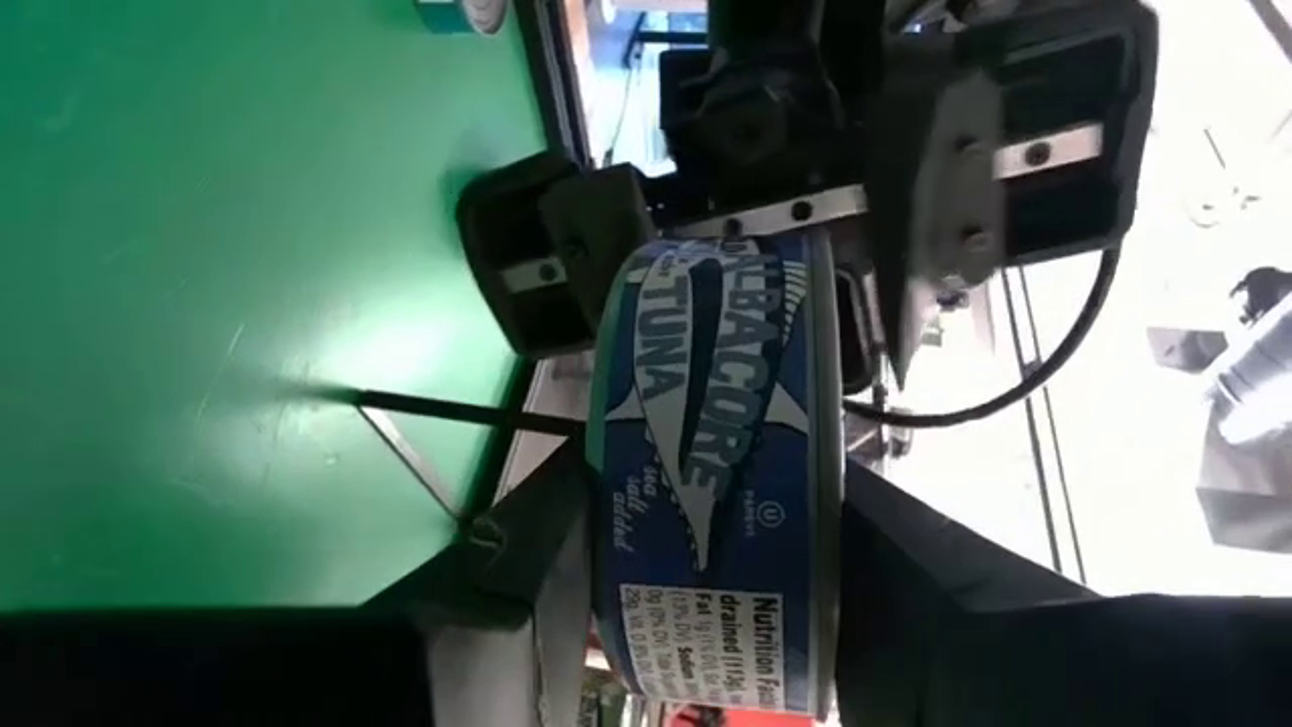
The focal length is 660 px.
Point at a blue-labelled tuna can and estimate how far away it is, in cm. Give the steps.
Position in the image: (715, 421)
Edges: (602, 475), (840, 475)
Span in the image = 840 − 602 = 238 px
Physical span ≈ 3.1 cm
Depth = focal length × physical span ÷ span in the image = 660 × 3.1 ÷ 238 = 8.6 cm
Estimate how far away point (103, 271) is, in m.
0.222
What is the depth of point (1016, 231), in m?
0.185
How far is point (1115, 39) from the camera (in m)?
0.154
